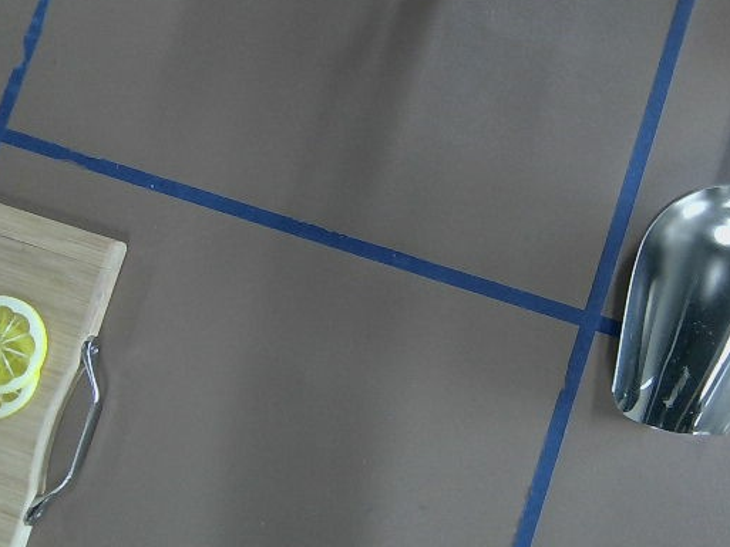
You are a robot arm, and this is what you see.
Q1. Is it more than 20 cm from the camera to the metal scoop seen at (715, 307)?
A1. Yes.

